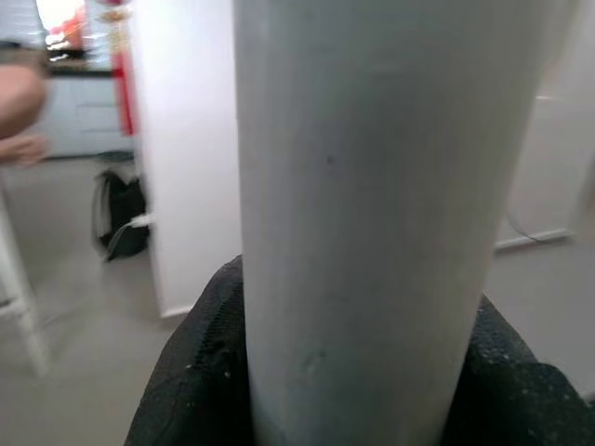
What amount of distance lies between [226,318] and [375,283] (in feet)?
0.09

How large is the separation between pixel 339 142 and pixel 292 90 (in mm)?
11

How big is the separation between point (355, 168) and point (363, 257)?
0.01m

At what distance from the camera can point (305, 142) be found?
0.06 m

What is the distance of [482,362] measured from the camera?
0.06 metres

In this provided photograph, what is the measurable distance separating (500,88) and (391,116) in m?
0.02

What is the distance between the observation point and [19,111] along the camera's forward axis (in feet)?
2.83

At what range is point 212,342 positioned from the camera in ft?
0.20

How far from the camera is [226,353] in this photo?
0.06m

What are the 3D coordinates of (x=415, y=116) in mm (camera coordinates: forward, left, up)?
(53, -17, 14)

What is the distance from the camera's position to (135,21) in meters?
0.91

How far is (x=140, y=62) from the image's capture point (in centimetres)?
94.5

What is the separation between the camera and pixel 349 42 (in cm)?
5.1

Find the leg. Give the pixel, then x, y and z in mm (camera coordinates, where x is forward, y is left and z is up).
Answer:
[363,214], at (57, -10, 0)

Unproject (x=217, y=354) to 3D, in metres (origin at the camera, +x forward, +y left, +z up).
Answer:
(0.060, 0.013, -0.023)
